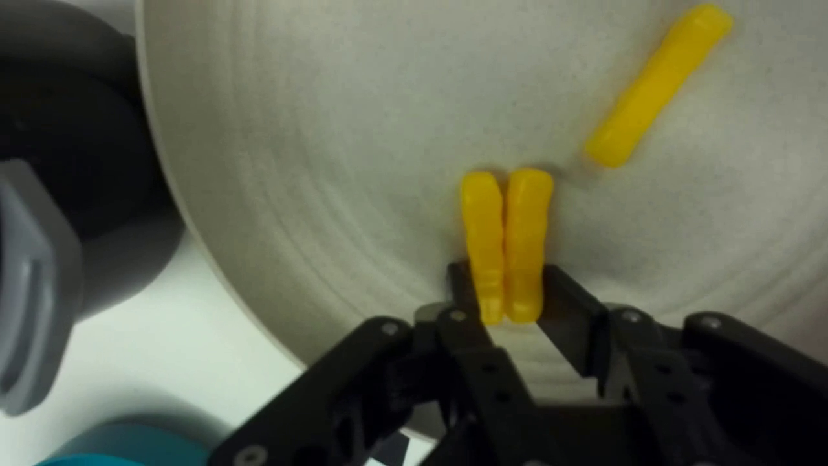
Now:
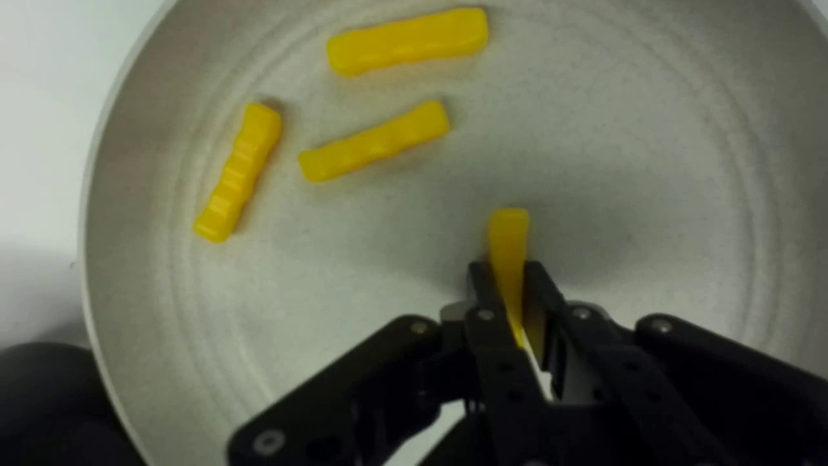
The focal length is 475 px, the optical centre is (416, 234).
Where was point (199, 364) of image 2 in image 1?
[238, 85]
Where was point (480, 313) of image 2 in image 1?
on the gripper
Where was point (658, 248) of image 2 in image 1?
[786, 90]
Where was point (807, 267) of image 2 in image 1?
out of view
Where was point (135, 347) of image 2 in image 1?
[178, 24]
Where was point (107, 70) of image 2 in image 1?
out of view
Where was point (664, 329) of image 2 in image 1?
on the gripper
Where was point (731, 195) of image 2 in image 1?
out of view
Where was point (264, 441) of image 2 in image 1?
on the gripper
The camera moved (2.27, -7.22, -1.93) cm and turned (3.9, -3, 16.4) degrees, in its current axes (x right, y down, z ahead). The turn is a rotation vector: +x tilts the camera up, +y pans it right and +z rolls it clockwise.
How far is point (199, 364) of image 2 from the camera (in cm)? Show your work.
Same point in image 1: (238, 85)
Lens distortion: small
Without the rotation = (238, 85) rotated by (-3.9, 3, -16.4) degrees = (239, 172)
Disparity in y = 172 - 364 = -192 px
Pixels from centre = 172 - 234 = -62 px
Depth = (focal length × move down - pixels from centre × move ahead) / disparity = (475 × (-7.22) - (-62) × (-1.93)) / (-192) = (-3429.5 - 119.66) / (-192) = -3549.16 / (-192) = 18.5 cm
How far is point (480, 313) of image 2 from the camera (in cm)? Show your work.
Same point in image 1: it moves with the camera, so can't triangulate
Depth ≈ 12.8 cm
